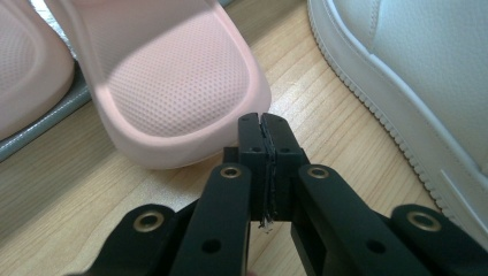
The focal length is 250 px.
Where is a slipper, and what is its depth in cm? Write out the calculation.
Position in the image: (176, 82)
Edge pixels: (92, 95), (235, 28)
Size in the image = sqrt((235 - 92)**2 + (95 - 28)**2) = 158 px
Actual size ~ 8.2 cm
Depth = focal length * actual size / size in the image = 250 * 8.2 / 158 = 13.0 cm
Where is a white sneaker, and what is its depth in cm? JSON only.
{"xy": [404, 47], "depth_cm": 13.3}
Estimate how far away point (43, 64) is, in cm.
13.9
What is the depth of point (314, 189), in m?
0.067
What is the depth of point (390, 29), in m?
0.138
